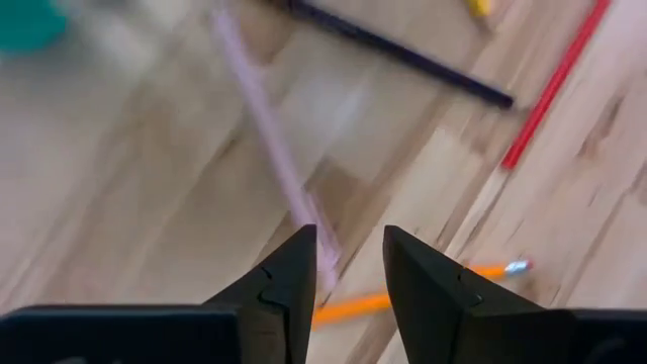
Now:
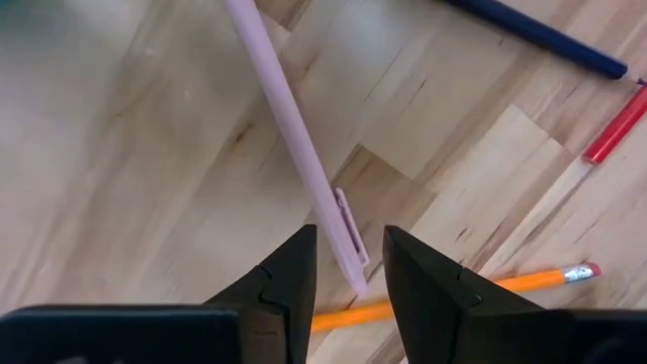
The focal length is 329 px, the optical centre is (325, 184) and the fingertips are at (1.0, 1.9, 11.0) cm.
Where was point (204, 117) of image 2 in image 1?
[198, 132]
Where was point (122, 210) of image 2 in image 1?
[120, 214]
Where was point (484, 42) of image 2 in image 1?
[412, 82]
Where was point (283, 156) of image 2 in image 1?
[262, 165]
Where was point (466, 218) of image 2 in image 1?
[418, 218]
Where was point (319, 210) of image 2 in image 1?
[295, 212]
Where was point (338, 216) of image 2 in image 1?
[310, 217]
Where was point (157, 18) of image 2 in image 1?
[164, 60]
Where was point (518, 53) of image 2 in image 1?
[437, 90]
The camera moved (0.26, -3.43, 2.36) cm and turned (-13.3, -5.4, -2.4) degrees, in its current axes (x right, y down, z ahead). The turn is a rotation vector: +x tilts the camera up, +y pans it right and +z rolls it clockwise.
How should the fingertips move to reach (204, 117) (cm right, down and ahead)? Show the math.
Same point in image 1: (198, 132)
Lens distortion: small
With the camera's turn undone = (198, 132) rotated by (13.3, 5.4, 2.4) degrees = (229, 47)
Parallax in y = 47 - 117 = -70 px
Pixels from centre = 47 - 184 = -137 px
Depth = (focal length · move down - pixels from centre · move ahead) / parallax = (329 · (-3.43) - (-137) · 2.36) / (-70) = (-1128.47 - (-323.32)) / (-70) = -805.15 / (-70) = 11.5 cm
Right of the camera = (x - centre x) · depth / focal length = (204 - 325) · 11.5 / 329 = -4.2 cm
Down from the camera = (y - centre y) · depth / focal length = (117 - 184) · 11.5 / 329 = -2.3 cm
From the fingertips = (right, down, depth) - fingertips = (-4.2, -2.3, 11.5) - (1.0, 1.9, 11.0) = (-5.2, -4.2, 0.5) cm
Between the fingers? no
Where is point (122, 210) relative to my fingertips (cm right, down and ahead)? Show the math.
Same point in image 1: (120, 214)
Lens distortion: small
With the camera's turn undone = (120, 214) rotated by (13.3, 5.4, 2.4) degrees = (160, 130)
Parallax in y = 130 - 210 = -80 px
Pixels from centre = 130 - 184 = -54 px
Depth = (focal length · move down - pixels from centre · move ahead) / parallax = (329 · (-3.43) - (-54) · 2.36) / (-80) = (-1128.47 - (-127.44)) / (-80) = -1001.03 / (-80) = 12.5 cm
Right of the camera = (x - centre x) · depth / focal length = (122 - 325) · 12.5 / 329 = -7.7 cm
Down from the camera = (y - centre y) · depth / focal length = (210 - 184) · 12.5 / 329 = 1.0 cm
From the fingertips = (right, down, depth) - fingertips = (-7.7, 1.0, 12.5) - (1.0, 1.9, 11.0) = (-8.7, -0.9, 1.5) cm
Between the fingers? no
